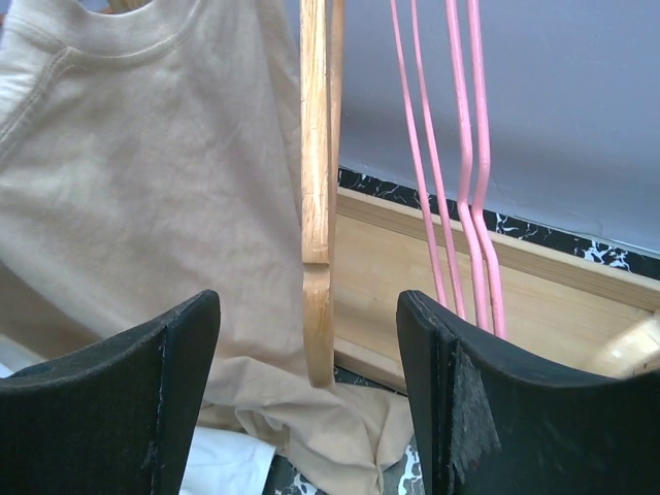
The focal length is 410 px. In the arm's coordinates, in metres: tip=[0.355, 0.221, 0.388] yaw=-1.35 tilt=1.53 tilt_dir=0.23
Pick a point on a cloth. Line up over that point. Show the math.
Cloth: pixel (150, 121)
Where the gripper would land: (350, 462)
Error right in the image ≈ -0.108 m
Error up in the image ≈ 0.148 m
Image right, in the arm's axes = (cos(yaw), sin(yaw)) = (cos(-1.35), sin(-1.35)) = (0.219, -0.976)
Image up, in the arm's axes = (-sin(yaw), cos(yaw)) = (0.976, 0.219)
Move = error right × image right + error up × image up = -0.108 × (0.219, -0.976) + 0.148 × (0.976, 0.219) = (0.121, 0.138) m
Target = tip + move = (0.355, 0.221) + (0.121, 0.138) = (0.476, 0.359) m
Distance to move = √(0.121² + 0.138²) = 0.184 m
Lined up to begin with (within 0.02 m)? 0.184 ≥ 0.02, so no
